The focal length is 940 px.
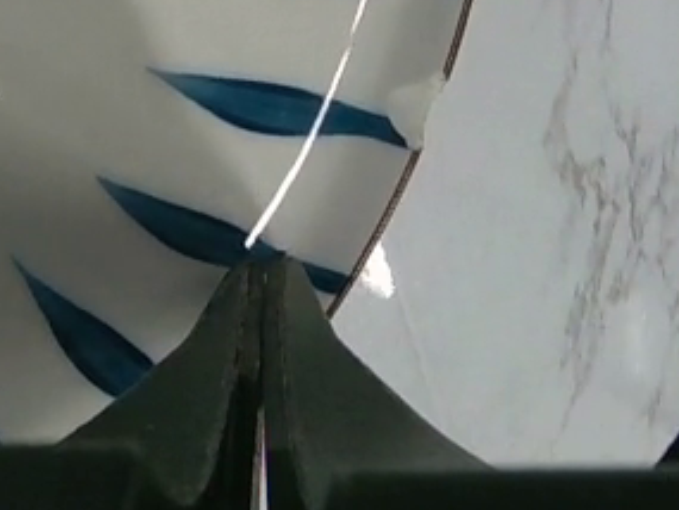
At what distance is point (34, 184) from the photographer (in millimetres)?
125

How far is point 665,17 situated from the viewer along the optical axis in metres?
0.247

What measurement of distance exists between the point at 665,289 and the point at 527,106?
14.2cm

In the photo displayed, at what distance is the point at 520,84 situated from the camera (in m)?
0.210

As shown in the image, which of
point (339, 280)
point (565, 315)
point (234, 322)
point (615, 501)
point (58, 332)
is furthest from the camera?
point (565, 315)

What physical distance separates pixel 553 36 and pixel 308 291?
0.114 m

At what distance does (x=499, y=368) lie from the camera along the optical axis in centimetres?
26.2

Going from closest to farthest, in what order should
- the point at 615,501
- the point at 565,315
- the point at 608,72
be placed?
the point at 615,501 < the point at 608,72 < the point at 565,315

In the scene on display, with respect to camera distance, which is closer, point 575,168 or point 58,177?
point 58,177

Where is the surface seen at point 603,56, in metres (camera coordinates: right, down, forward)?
(0.065, -0.049, 0.232)

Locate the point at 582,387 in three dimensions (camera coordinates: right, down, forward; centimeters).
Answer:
(7.8, 4.2, 31.3)

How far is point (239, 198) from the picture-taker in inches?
6.08

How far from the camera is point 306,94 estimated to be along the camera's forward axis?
0.514 ft

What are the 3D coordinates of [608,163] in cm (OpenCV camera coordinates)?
(7.3, -2.5, 25.7)

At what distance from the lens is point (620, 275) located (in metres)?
0.297

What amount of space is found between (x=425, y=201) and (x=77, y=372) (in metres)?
0.087

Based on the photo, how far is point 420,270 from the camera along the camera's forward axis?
21.2 centimetres

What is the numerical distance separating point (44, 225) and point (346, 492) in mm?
102

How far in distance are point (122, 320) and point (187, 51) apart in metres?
0.043

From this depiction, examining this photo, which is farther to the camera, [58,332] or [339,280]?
[339,280]

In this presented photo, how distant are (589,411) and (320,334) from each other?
0.783ft

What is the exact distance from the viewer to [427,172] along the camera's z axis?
19.7 cm
